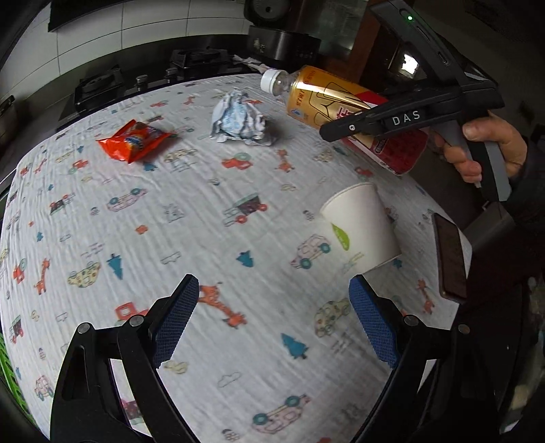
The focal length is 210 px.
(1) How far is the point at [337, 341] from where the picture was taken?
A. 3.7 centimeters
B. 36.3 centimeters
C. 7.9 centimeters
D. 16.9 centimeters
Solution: D
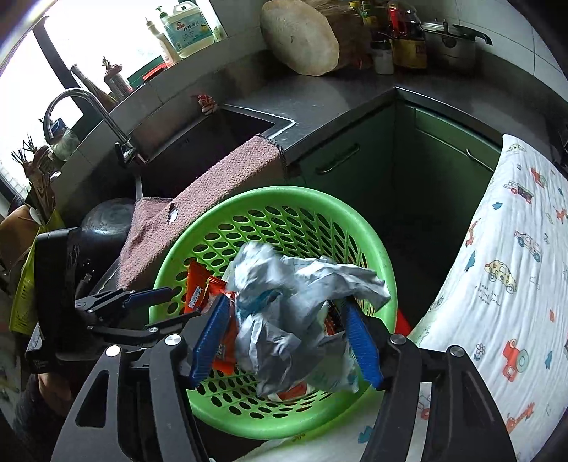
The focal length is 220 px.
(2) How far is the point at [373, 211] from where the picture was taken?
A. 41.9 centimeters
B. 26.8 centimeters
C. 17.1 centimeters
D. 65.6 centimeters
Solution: D
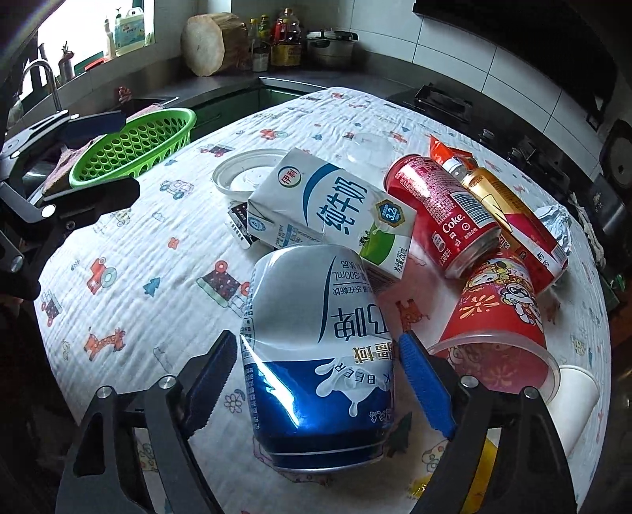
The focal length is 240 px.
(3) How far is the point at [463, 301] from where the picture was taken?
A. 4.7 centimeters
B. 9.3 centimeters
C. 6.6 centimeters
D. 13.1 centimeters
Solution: D
